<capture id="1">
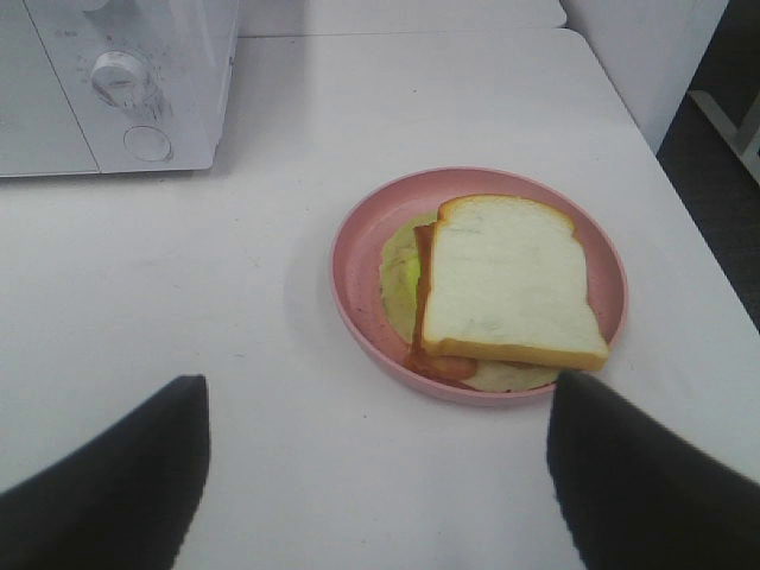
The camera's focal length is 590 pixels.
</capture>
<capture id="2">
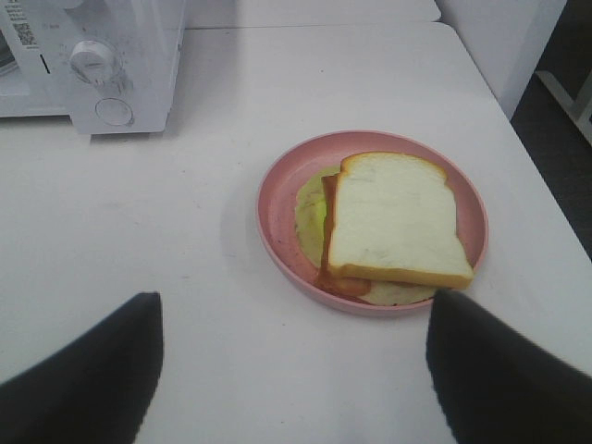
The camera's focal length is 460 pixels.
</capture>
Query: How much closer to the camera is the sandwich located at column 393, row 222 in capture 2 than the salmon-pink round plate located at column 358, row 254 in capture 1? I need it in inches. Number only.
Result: 2.8
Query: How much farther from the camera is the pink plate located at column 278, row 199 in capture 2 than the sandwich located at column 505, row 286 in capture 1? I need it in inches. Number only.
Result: 2.8
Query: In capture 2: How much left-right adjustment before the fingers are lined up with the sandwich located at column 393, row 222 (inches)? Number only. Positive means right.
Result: 3.4
